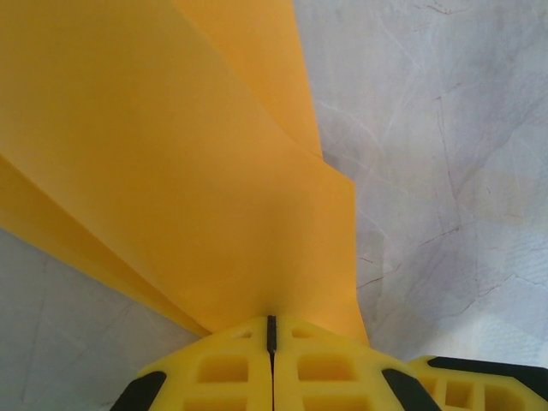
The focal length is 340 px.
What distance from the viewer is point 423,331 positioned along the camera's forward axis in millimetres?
147

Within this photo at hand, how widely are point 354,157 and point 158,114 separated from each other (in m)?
0.054

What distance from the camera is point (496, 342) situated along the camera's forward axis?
20.5cm

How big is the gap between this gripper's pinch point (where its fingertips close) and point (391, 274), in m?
0.052

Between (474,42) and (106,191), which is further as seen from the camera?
(474,42)

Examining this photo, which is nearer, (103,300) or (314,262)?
(103,300)

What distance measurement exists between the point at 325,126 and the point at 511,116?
0.097 metres

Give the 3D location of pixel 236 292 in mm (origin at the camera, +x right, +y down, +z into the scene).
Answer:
(-8, 21, 84)

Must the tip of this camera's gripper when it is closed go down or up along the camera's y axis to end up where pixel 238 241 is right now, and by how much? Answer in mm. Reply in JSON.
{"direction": "up", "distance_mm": 27}

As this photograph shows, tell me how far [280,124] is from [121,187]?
1.44 inches

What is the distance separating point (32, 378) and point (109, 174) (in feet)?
0.139

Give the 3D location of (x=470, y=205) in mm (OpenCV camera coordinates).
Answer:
(82, -1, 136)

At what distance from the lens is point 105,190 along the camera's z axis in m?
0.062

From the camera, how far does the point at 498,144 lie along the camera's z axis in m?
0.134

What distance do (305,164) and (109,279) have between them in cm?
5.0

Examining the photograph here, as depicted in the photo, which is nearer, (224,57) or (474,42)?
(224,57)

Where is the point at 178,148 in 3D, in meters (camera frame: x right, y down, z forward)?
(-0.018, -0.011, 0.066)

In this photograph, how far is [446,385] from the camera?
0.113 m

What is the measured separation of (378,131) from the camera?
0.312 feet

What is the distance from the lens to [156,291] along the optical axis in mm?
73

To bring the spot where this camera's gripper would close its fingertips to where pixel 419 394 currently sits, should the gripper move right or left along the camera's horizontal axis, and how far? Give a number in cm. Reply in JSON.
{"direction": "right", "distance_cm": 2.4}

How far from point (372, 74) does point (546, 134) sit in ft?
0.403

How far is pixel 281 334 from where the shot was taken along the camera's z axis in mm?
77

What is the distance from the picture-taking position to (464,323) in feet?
0.556

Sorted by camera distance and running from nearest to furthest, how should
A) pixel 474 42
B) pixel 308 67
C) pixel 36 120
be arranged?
pixel 36 120, pixel 308 67, pixel 474 42

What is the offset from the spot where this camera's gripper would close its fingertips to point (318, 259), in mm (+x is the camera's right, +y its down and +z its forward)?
(13, -20, 3)

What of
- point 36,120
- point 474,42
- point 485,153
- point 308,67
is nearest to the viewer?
point 36,120
